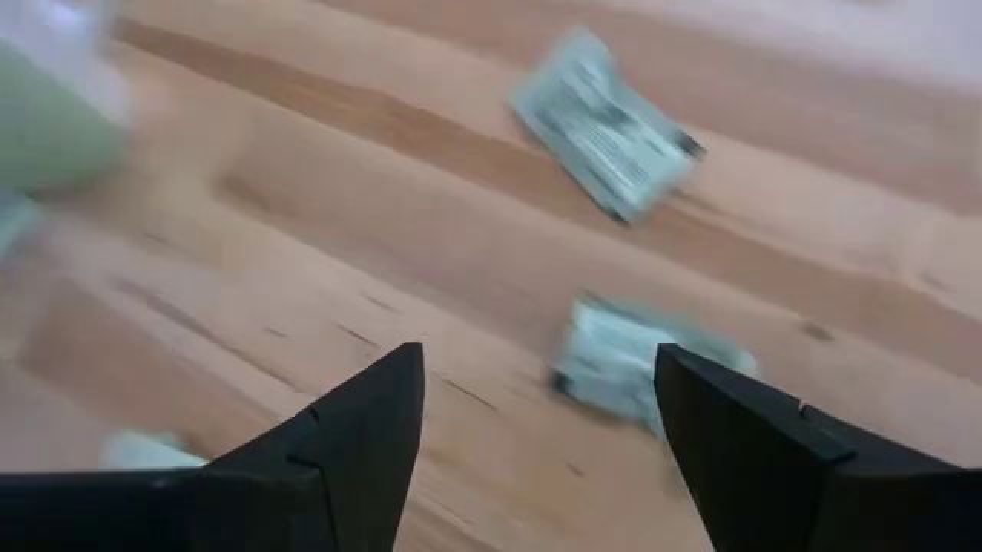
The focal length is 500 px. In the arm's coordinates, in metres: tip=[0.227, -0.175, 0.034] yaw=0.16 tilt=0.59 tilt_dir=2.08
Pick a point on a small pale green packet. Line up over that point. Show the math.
Small pale green packet: at (622, 147)
Going straight down, the gripper lands at: (567, 365)
Gap right in the image ≈ 0.019 m
Gap up in the image ≈ 0.070 m
Image right, in the arm's axes = (cos(yaw), sin(yaw)) = (cos(0.16), sin(0.16)) = (0.987, 0.159)
Image up, in the arm's axes = (-sin(yaw), cos(yaw)) = (-0.159, 0.987)
Move = gap right * image right + gap up * image up = 0.019 * (0.987, 0.159) + 0.070 * (-0.159, 0.987) = (0.008, 0.072) m
Goal = tip + move = (0.227, -0.175) + (0.008, 0.072) = (0.235, -0.103) m
Length of the move = sqrt(0.008^2 + 0.072^2) = 0.072 m
Lined up already (within 0.02 m)? 0.072 >= 0.02, so no
